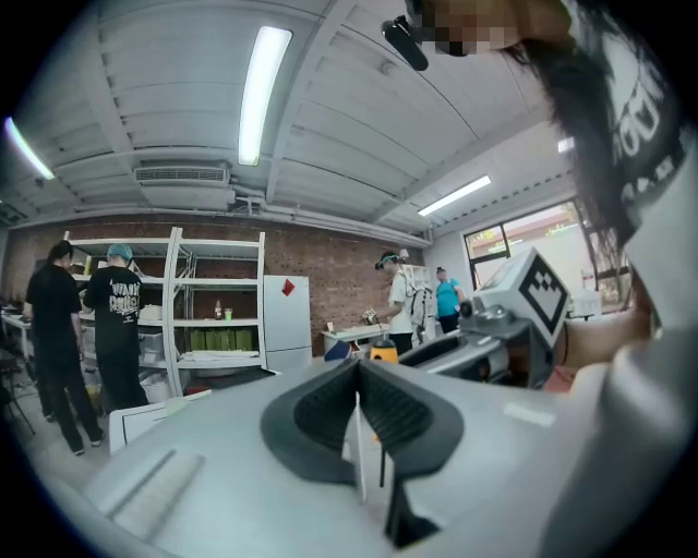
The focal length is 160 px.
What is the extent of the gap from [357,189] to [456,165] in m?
1.477

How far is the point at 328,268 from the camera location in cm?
286.4

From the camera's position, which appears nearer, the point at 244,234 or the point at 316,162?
the point at 316,162

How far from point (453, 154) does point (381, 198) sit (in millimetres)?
1360

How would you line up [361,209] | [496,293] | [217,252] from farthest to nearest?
1. [361,209]
2. [217,252]
3. [496,293]

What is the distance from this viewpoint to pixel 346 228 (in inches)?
112.49

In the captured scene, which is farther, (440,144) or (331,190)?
(331,190)

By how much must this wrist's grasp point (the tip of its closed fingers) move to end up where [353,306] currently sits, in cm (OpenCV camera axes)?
(3.3, 47.6, 290.7)

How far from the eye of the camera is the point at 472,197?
2.608m

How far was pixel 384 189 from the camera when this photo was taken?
2446 mm

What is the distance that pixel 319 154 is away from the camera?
1690mm

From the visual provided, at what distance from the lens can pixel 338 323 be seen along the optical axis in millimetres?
2807

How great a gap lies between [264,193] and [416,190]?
2.268 metres

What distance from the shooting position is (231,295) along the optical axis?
1975 millimetres

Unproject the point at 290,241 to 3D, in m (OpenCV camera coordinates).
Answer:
(-1.002, -0.609, 2.573)

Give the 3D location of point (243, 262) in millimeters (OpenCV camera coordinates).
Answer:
(-1569, -237, 2137)

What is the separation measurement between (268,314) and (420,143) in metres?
2.664

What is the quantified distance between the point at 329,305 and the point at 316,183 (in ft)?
6.447

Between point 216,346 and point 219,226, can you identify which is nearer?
point 216,346

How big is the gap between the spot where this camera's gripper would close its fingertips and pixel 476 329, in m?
0.119

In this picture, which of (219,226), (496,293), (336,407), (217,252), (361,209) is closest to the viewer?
(336,407)

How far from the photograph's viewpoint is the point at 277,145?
52.03 inches

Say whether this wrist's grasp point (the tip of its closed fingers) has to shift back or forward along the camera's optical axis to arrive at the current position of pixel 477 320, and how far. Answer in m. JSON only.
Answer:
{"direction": "forward", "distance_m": 0.028}

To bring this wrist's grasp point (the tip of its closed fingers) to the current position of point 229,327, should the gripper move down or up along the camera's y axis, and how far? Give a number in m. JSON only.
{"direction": "down", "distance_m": 0.540}

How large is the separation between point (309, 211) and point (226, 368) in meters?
2.529

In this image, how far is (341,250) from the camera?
3.049m

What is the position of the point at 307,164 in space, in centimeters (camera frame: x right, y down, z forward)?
(-57.3, -147.2, 182.4)
